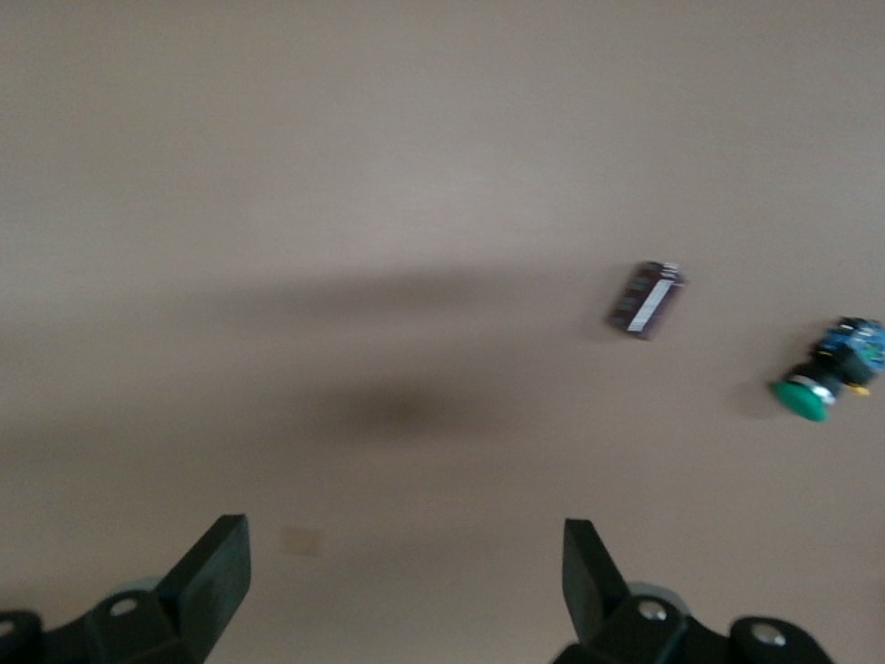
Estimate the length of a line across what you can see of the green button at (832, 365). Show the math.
True size: about 4.6 cm
Edges: (813, 345), (858, 393)
Size in the image = sqrt((858 - 813)^2 + (393 - 345)^2) = 66 px
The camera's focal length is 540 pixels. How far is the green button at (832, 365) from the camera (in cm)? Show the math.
Depth = focal length * true size / size in the image = 540 * 4.6 / 66 = 37.6 cm
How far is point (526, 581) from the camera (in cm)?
42.9
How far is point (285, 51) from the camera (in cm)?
35.6
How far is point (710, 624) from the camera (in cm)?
44.4
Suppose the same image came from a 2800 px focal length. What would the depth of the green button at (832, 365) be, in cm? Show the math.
Depth = focal length * true size / size in the image = 2800 * 4.6 / 66 = 195.2 cm
